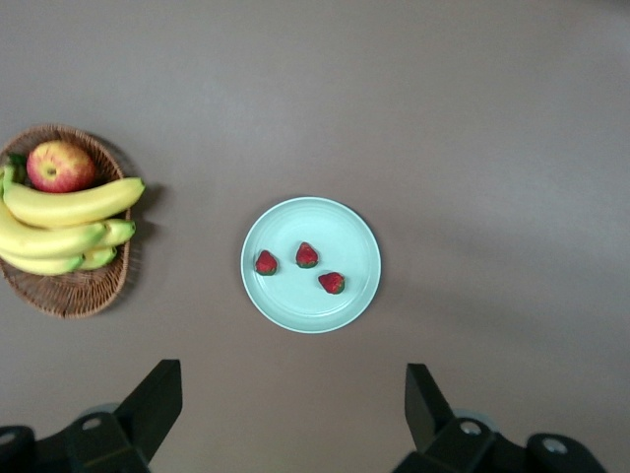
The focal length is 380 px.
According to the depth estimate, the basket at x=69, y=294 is 58 centimeters from the camera.
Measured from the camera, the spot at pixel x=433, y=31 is 50 centimeters away.
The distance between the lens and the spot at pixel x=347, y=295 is 56 centimeters.
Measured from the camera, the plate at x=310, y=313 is 57 centimeters away.
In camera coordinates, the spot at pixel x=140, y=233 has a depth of 57 centimeters.
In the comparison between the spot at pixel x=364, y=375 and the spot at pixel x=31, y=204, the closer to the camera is the spot at pixel x=31, y=204.
